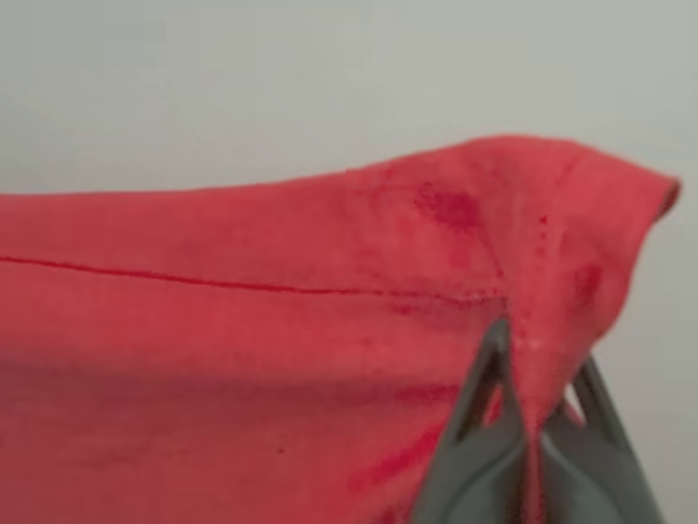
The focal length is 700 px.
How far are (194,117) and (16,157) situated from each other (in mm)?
98

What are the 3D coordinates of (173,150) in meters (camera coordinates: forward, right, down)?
(0.326, -0.073, -0.048)

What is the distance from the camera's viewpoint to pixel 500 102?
0.262 meters

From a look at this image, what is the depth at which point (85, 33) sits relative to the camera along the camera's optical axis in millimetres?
340

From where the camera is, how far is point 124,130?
1.085ft

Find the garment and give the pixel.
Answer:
[49, 390]

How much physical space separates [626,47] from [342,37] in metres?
0.108

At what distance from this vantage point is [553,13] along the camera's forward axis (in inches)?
9.49

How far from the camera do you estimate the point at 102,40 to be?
333 mm

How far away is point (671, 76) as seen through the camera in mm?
233

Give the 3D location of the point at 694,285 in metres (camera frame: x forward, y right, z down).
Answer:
(0.261, 0.141, 0.009)

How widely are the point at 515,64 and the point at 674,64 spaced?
59 mm

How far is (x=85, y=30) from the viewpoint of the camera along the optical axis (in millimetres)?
342

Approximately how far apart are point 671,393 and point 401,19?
196mm

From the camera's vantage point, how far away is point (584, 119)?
0.827 ft
